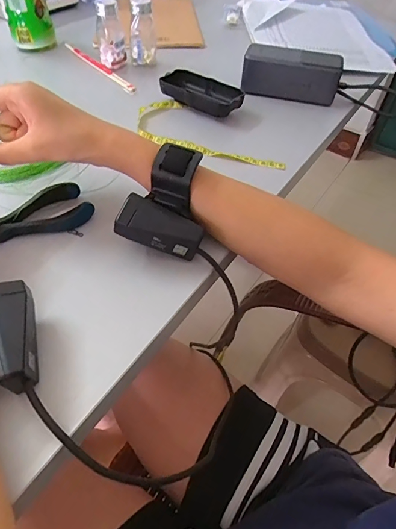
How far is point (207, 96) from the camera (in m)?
0.473
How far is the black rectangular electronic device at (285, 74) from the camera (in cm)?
50.7
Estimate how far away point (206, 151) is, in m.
0.445
